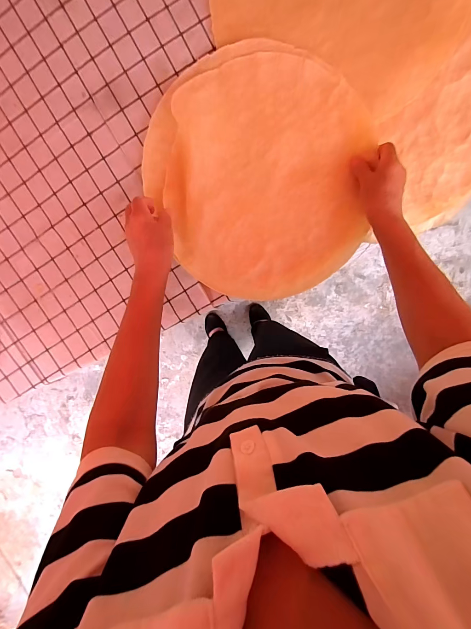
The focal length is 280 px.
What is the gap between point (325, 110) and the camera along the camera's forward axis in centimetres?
41.7

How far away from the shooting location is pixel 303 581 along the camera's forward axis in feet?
0.496

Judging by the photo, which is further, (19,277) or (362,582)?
(19,277)

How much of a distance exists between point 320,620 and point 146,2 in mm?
696

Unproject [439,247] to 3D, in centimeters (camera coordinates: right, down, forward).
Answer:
(85.3, -28.0, 117.1)

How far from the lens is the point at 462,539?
0.436 ft

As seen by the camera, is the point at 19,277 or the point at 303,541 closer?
the point at 303,541

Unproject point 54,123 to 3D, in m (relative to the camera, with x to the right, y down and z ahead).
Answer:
(-0.288, -0.305, 0.446)

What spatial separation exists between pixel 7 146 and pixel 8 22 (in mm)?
174

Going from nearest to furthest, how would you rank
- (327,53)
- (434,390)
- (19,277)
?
(434,390) < (327,53) < (19,277)

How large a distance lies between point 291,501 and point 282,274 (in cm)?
36.1

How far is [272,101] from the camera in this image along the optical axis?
42.3 centimetres

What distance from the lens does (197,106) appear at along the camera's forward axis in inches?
16.29

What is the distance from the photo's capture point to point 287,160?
17.20 inches

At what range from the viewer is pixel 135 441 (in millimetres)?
303

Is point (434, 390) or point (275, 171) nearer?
point (434, 390)

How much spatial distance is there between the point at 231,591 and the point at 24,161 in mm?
607

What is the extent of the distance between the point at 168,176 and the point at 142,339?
0.276m

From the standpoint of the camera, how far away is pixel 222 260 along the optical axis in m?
0.466

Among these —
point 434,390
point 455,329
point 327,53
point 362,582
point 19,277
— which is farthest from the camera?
point 19,277

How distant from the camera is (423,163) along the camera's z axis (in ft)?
1.440

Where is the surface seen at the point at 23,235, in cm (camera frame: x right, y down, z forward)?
(-36.2, -13.5, 47.7)

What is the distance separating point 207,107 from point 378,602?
1.762ft
